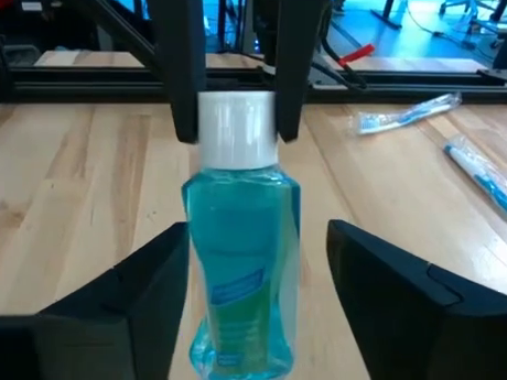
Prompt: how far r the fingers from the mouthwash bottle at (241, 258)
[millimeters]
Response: 11mm.

